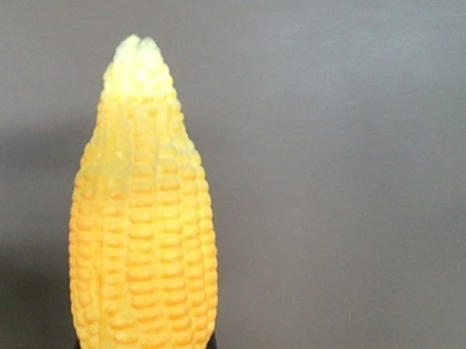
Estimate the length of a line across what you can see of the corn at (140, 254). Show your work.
Physical size ≈ 3.8 cm
Endpoints: (70, 254), (215, 254)
Size in pixels = 215 − 70 = 145 px
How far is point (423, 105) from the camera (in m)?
0.318
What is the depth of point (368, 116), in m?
0.321
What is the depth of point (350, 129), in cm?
32.3
